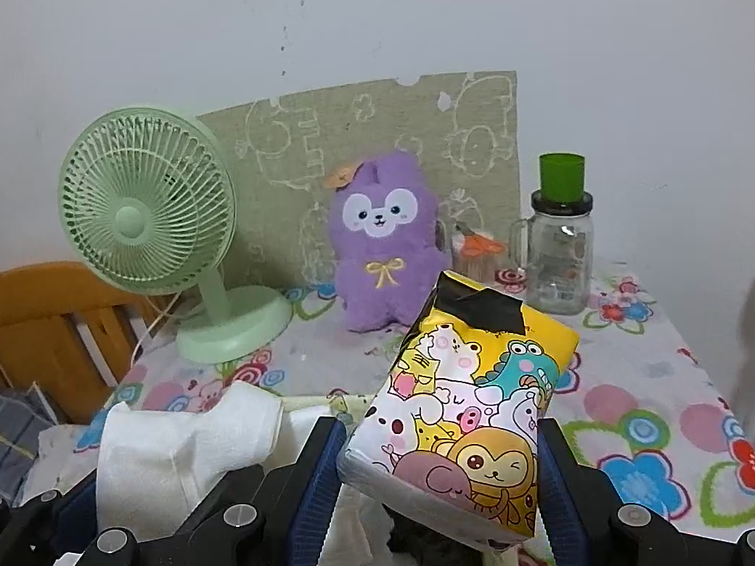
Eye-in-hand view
The camera is separated from the purple plush toy at (381, 226) by 20.2 in.
The picture puts the cartoon-printed packet at (446, 442) at a depth of 4.1 in.
The purple plush toy at (381, 226) has a width of 4.8 in.
